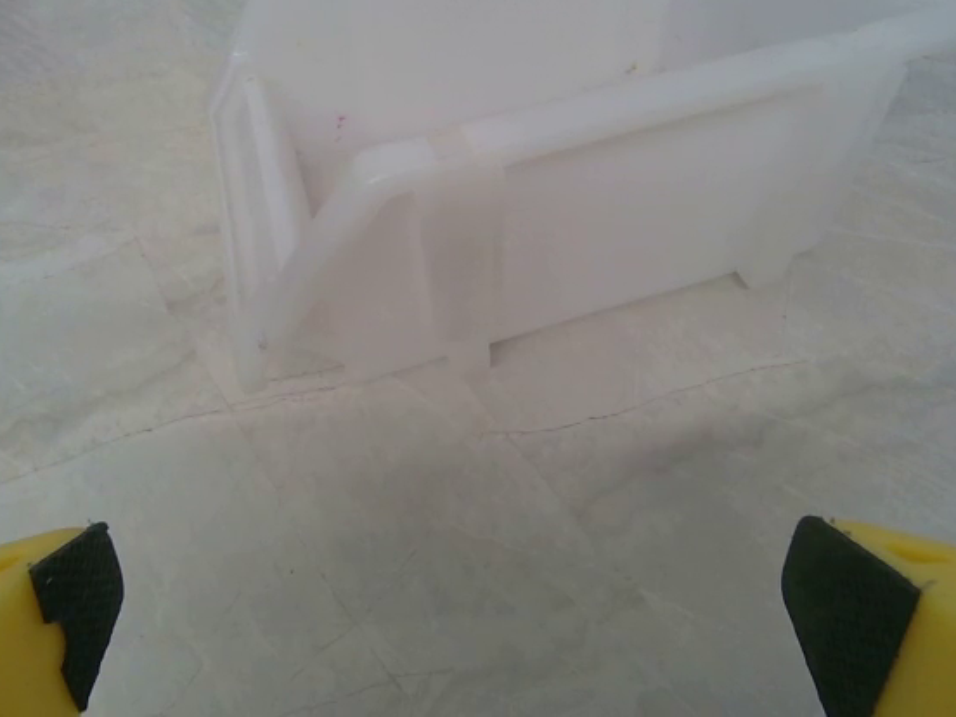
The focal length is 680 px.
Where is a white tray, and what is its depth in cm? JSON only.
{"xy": [587, 148], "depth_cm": 14.1}
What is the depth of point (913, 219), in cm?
21.5
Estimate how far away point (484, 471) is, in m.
0.171
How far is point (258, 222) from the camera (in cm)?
17.8
